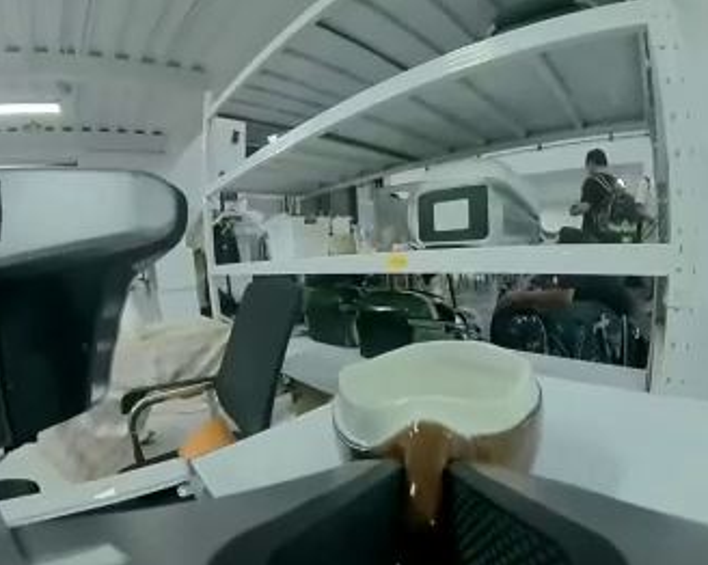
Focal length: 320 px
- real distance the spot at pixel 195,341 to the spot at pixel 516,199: 131.7 cm
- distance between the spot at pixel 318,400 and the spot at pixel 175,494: 111.5 cm
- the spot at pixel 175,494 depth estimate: 17.9 cm
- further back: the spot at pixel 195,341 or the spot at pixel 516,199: The spot at pixel 195,341
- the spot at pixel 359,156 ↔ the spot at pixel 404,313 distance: 66.7 cm
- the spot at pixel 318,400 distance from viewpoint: 124.5 cm
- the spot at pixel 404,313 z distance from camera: 104.3 cm
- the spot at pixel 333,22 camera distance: 96.9 cm
